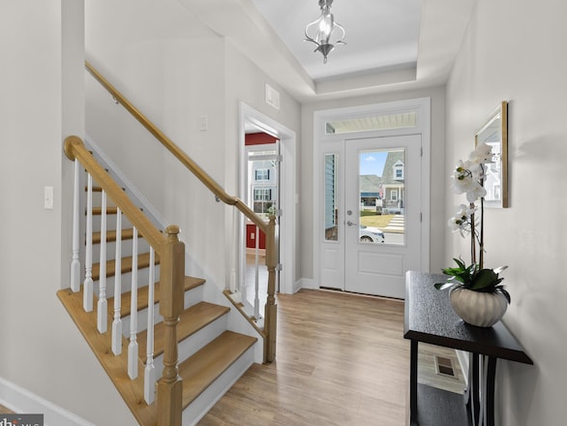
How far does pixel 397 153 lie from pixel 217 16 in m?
2.55

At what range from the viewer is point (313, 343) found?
2.66m

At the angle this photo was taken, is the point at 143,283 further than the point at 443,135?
No

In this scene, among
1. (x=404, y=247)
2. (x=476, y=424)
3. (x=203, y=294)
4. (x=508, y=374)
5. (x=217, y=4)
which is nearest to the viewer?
(x=508, y=374)

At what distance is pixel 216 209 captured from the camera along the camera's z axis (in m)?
2.47

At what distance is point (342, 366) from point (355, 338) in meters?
0.50

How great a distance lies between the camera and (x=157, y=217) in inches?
108

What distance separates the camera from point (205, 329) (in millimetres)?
2164

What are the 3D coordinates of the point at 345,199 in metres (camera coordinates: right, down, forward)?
(0.83, -0.18, 4.00)

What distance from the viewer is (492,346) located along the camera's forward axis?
1.09m

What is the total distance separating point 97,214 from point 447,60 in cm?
337

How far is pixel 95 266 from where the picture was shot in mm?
2027

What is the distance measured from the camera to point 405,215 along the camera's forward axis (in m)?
3.68

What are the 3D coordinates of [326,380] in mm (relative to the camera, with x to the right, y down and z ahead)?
(302, 1173, 2132)

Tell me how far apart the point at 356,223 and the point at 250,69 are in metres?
2.28

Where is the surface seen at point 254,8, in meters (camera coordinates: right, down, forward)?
(-0.22, -1.60, 2.28)

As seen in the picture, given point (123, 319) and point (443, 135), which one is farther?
point (443, 135)

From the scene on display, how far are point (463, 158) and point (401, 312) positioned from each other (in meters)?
1.87

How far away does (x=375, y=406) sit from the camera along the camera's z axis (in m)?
1.88

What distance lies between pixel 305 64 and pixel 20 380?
142 inches

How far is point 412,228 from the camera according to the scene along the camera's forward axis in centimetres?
366

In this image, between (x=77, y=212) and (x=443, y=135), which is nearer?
(x=77, y=212)

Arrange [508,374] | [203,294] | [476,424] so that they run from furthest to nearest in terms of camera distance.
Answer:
[203,294] > [476,424] > [508,374]
